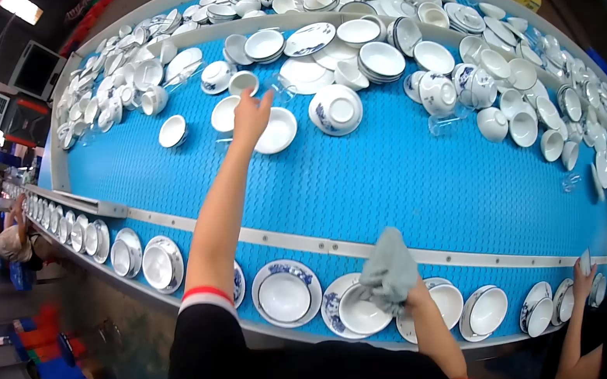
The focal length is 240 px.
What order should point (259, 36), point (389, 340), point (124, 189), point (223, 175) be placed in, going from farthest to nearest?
point (124, 189), point (259, 36), point (389, 340), point (223, 175)

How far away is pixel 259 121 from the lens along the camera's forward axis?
0.40 meters

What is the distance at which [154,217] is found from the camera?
0.59 meters

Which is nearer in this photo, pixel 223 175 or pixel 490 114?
pixel 223 175

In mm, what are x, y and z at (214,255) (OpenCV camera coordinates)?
(-131, 94, 324)

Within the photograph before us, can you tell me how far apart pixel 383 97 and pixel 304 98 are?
198 mm

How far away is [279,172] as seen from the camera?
55.0cm

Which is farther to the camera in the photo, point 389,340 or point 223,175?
point 389,340

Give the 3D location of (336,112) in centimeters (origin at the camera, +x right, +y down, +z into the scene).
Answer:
(7.0, -16.2, 48.2)

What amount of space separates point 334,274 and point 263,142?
33.9 cm

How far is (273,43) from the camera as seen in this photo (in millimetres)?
571

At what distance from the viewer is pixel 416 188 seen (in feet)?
1.62

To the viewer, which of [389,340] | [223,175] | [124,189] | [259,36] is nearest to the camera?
[223,175]

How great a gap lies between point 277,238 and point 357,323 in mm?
254

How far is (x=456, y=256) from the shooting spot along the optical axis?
45.0 cm

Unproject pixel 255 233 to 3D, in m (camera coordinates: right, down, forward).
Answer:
(-0.109, 0.100, 0.533)

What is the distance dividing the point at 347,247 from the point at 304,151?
0.769 ft

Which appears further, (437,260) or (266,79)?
(266,79)

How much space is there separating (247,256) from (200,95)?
0.49 metres

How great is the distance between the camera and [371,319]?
0.43 metres

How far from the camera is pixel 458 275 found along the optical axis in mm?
440

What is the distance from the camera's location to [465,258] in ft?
1.46

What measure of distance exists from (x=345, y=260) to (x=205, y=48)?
805mm
